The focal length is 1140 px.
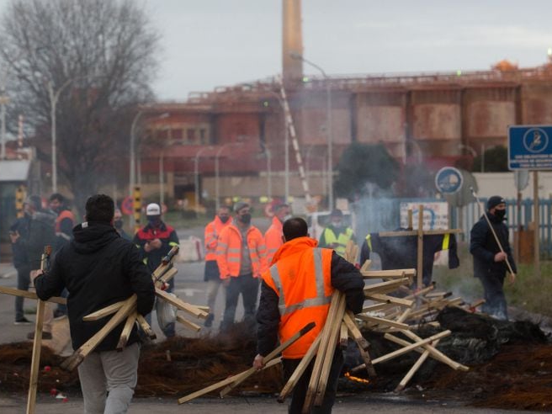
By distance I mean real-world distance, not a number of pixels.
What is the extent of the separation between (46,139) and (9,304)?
4272 centimetres

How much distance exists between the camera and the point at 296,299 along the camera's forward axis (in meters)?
6.90

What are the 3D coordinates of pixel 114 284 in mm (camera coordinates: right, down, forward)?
(-967, 465, 6822)

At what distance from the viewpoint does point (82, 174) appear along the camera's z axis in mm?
63118

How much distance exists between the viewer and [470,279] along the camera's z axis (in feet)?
69.3

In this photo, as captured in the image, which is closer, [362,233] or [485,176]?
[362,233]

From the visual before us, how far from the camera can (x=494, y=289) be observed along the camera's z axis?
13658 millimetres

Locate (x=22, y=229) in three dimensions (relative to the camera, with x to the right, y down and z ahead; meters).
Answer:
(-3.61, 0.32, 16.24)

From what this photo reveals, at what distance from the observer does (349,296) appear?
6808 mm

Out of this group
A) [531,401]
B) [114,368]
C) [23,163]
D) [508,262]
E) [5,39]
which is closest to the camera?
[114,368]

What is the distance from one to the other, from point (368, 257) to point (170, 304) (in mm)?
6691

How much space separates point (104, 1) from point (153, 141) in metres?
13.3

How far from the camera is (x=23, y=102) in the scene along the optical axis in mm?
60569

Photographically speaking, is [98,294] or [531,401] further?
[531,401]

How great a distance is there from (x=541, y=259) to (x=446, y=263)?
3.56 meters

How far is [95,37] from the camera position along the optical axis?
60563mm

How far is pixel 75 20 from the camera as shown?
2382 inches

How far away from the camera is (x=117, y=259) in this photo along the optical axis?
6818 millimetres

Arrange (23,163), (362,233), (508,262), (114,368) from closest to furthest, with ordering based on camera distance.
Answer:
(114,368)
(508,262)
(362,233)
(23,163)

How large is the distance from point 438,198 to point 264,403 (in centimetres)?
2657

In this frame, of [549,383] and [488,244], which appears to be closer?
[549,383]

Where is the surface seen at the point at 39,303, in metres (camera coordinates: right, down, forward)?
(-1.51, 0.61, 7.29)

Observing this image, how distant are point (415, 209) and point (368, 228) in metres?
4.09
